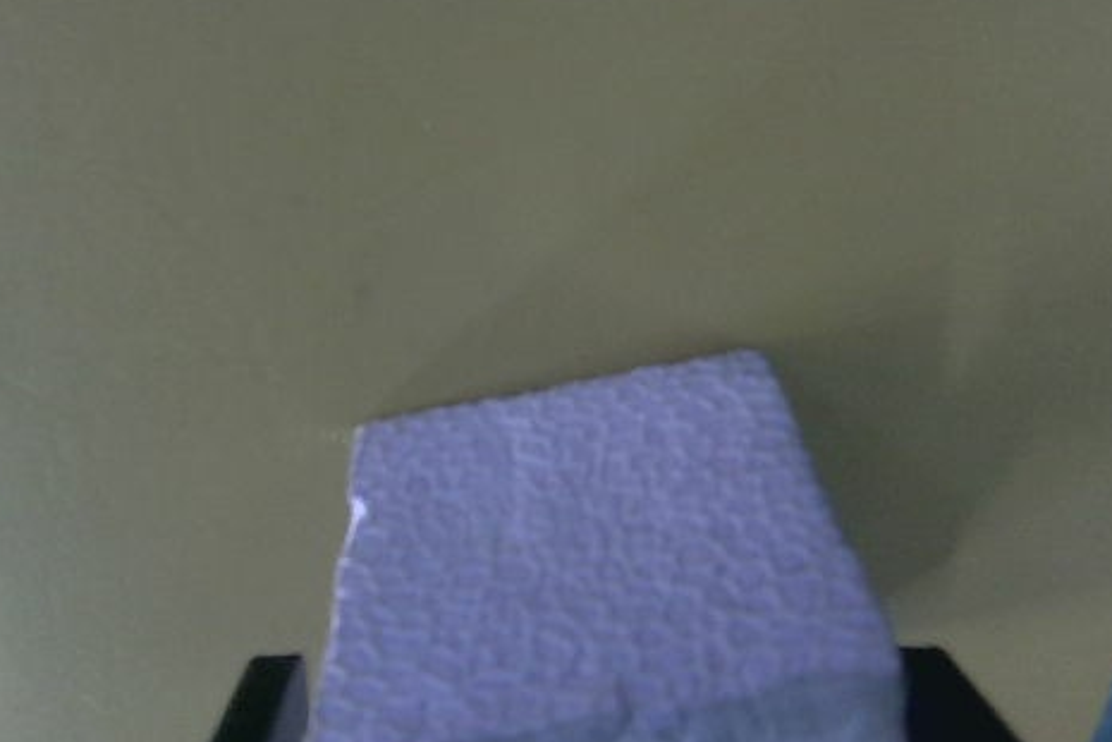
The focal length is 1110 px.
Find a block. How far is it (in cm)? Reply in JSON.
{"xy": [603, 601], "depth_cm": 12.7}
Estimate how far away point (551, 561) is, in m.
0.13
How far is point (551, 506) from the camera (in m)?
0.14
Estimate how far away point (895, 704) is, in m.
0.12
